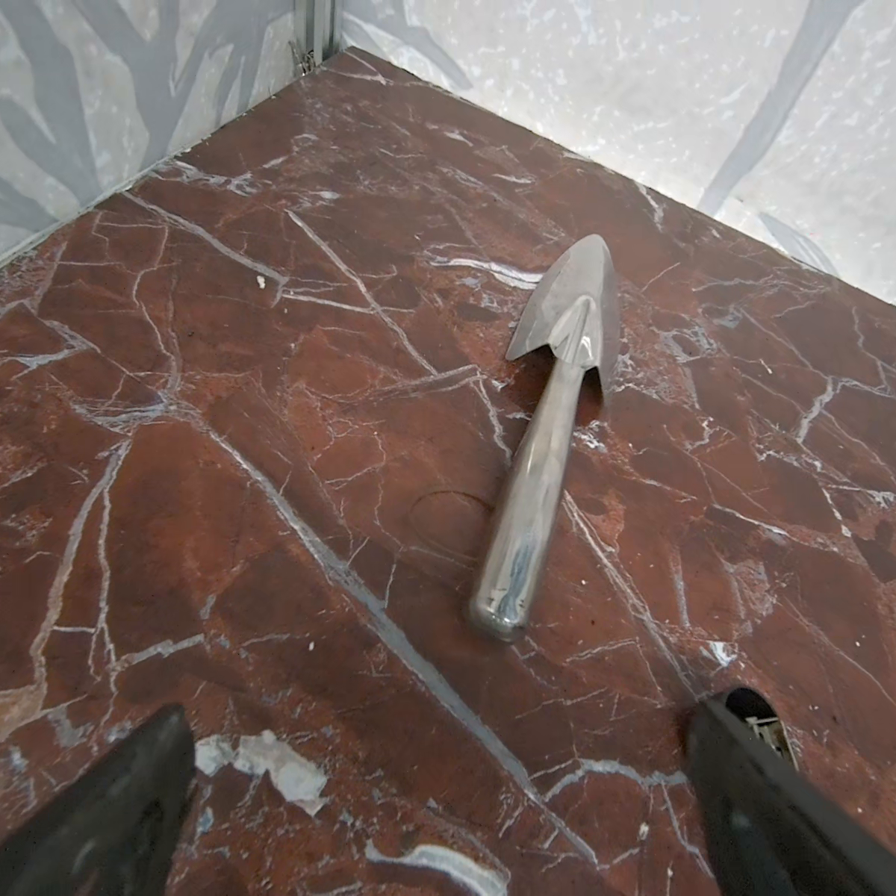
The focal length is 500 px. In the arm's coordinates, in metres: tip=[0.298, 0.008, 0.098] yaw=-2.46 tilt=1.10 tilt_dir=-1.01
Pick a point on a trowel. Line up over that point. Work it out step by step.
Trowel: pixel (569, 315)
Going straight down, the gripper lands at: (368, 779)
Gap right in the picture ≈ 0.092 m
Gap up in the picture ≈ 0.202 m
Picture right, in the arm's axes = (cos(yaw), sin(yaw)) = (cos(-2.46), sin(-2.46)) = (-0.777, -0.630)
Picture up, in the arm's axes = (-sin(yaw), cos(yaw)) = (0.630, -0.777)
Move = gap right × picture right + gap up × picture up = 0.092 × (-0.777, -0.630) + 0.202 × (0.630, -0.777) = (0.056, -0.215) m
Target = tip + move = (0.298, 0.008) + (0.056, -0.215) = (0.354, -0.207) m
Distance to move = √(0.056² + (-0.215)²) = 0.222 m
Lined up to begin with (within 0.02 m)? 0.222 ≥ 0.02, so no
